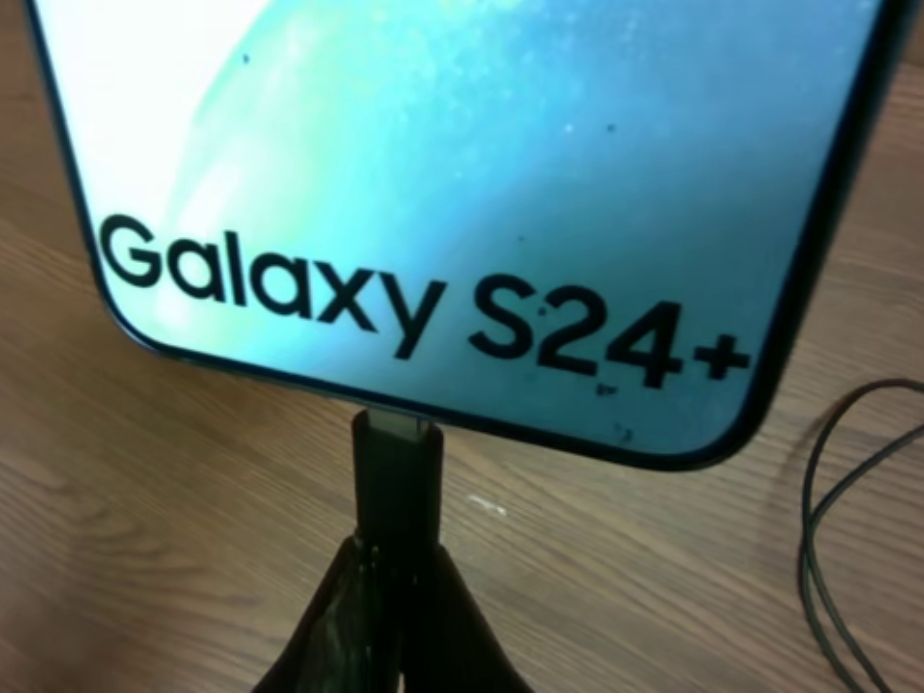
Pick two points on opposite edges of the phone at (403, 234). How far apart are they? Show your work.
Real size ~ 7.3 cm
Opposite edges: (85, 234), (830, 234)
Size in pixels = 830 - 85 = 745 px
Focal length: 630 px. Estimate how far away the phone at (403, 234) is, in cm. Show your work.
Distance = focal length * real size / size in pixels = 630 * 7.3 / 745 = 6.2 cm
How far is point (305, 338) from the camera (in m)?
0.07
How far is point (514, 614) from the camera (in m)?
0.41
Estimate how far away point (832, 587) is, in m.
0.37
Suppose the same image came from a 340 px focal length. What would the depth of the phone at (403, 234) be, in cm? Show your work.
Distance = focal length * real size / size in pixels = 340 * 7.3 / 745 = 3.3 cm
